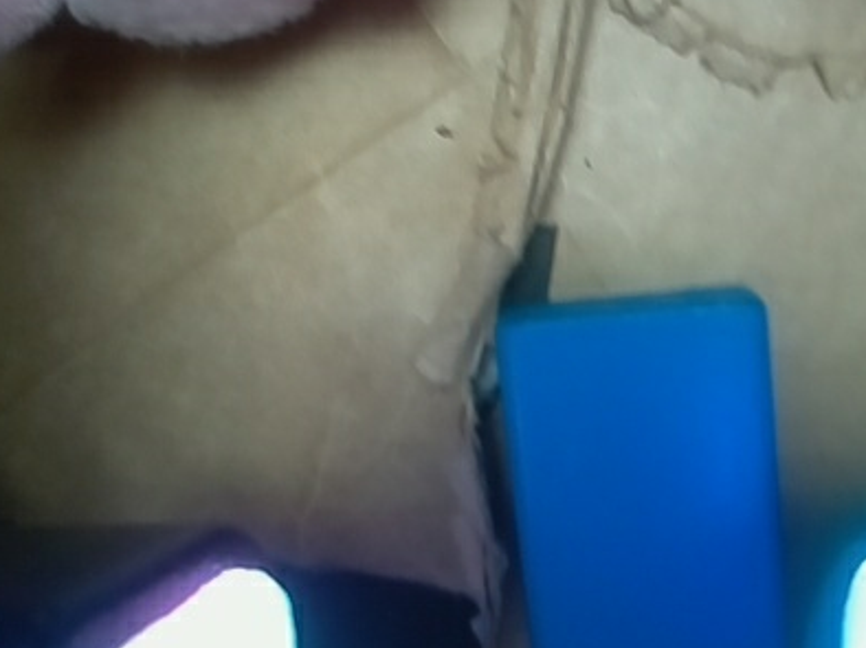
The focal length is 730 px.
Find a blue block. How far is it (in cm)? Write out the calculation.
Position in the image: (638, 398)
Opposite edges: (524, 566), (780, 543)
Apparent size = √((780 − 524)² + (566 − 543)²) = 257 px
Actual size ≈ 2.9 cm
Distance = focal length × actual size / apparent size = 730 × 2.9 / 257 = 8.2 cm
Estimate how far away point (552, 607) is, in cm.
8.4
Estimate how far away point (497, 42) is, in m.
0.090
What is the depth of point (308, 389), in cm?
9.8
